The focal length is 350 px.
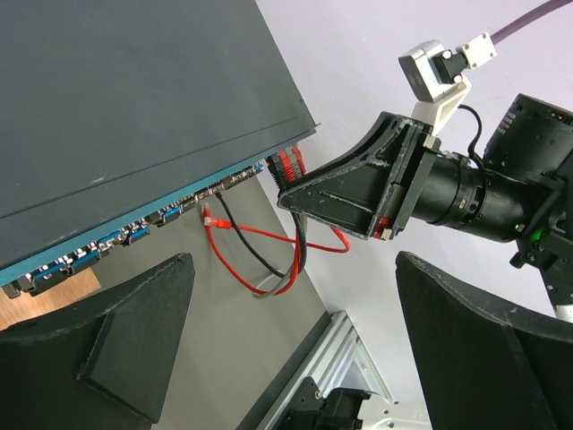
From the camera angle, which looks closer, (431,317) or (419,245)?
(431,317)

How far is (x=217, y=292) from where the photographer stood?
56.6cm

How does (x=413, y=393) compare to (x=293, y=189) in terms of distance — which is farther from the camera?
(x=413, y=393)

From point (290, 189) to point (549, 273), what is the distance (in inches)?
8.42

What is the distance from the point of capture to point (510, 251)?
633mm

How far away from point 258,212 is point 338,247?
0.659ft

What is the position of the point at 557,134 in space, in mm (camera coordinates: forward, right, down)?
(245, 189, -57)

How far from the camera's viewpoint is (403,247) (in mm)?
722

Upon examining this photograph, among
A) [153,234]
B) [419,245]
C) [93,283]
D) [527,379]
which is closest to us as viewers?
[527,379]

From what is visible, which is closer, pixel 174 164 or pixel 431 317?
pixel 431 317

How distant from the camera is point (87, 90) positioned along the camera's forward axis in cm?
15.7

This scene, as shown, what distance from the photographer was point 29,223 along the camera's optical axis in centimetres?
12.1

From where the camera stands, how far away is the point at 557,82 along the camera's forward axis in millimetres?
533

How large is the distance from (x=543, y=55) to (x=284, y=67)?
0.45 m

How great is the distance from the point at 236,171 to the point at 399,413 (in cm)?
41.6

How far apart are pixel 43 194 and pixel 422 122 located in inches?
9.33

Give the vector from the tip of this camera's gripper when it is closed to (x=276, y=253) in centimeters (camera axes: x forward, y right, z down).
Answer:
(57.1, -3.1, 6.0)

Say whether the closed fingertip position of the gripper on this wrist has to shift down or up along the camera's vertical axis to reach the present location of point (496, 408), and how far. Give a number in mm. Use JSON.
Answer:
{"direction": "down", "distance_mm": 23}

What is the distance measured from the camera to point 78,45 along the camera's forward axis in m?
0.16

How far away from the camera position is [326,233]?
78.8 cm

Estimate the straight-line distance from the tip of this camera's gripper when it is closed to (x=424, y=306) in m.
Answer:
0.06

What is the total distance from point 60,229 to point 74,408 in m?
0.08

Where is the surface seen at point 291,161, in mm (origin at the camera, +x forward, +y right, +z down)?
(323, 0, -50)

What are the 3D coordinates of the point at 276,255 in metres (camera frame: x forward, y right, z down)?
(0.717, -0.030, 0.082)

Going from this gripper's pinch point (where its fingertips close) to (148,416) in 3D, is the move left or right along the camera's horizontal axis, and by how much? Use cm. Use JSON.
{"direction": "left", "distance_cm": 4.4}

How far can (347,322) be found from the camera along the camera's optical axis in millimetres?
825

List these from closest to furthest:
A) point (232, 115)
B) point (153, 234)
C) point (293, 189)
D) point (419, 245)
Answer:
1. point (232, 115)
2. point (293, 189)
3. point (153, 234)
4. point (419, 245)
